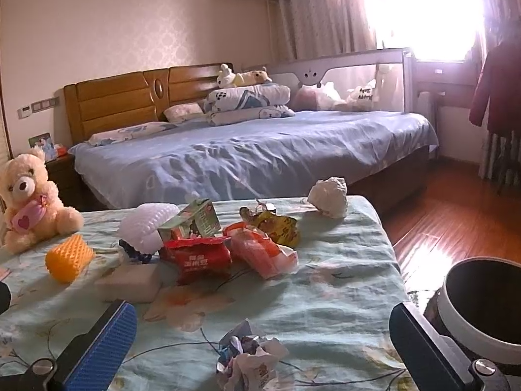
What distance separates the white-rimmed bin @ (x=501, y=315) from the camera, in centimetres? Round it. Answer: Roughly 35 cm from the viewpoint.
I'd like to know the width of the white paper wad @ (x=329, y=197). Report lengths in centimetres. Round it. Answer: 7 cm wide.
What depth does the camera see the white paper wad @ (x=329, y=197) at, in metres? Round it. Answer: I'd estimate 0.48 m.
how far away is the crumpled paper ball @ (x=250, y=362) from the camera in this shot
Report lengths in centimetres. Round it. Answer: Estimated at 19 cm.
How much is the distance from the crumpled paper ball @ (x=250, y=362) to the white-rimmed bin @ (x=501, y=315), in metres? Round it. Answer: Just about 0.43 m.
